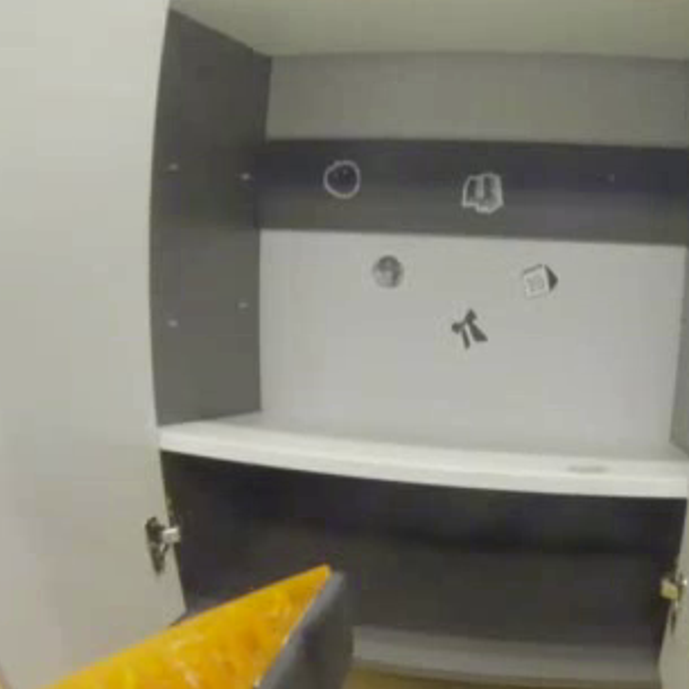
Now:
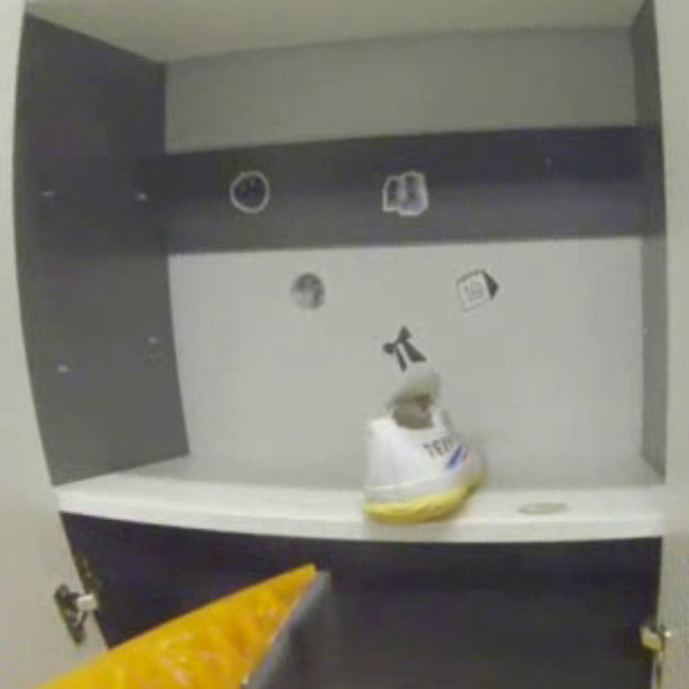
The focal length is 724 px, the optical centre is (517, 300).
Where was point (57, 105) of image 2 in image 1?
[185, 90]
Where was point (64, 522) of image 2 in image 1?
[163, 460]
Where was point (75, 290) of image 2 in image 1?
[187, 255]
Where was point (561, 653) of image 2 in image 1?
[583, 602]
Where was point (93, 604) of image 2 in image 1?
[176, 537]
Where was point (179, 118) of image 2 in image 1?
[281, 107]
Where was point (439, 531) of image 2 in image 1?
[492, 482]
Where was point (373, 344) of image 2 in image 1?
[442, 322]
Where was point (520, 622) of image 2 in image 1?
[549, 577]
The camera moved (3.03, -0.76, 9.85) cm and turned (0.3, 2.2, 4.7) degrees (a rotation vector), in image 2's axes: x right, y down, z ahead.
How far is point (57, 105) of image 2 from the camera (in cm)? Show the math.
Same point in image 1: (185, 90)
Lens distortion: too large to triangulate
Depth by eye ≈ 49.4 cm
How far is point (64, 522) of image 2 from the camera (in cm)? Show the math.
Same point in image 1: (163, 460)
Lens distortion: too large to triangulate
Depth by eye ≈ 46.4 cm
